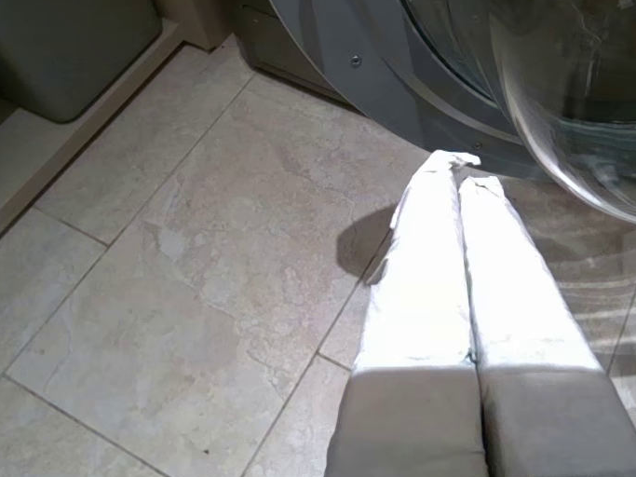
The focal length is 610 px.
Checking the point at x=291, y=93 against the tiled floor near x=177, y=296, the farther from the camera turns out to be the point at x=291, y=93.
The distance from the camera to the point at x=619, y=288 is 79.2 cm.
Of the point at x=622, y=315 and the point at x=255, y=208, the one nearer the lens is the point at x=622, y=315.
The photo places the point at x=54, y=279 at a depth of 92.2 cm.
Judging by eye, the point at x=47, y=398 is 83.8 cm from the camera.
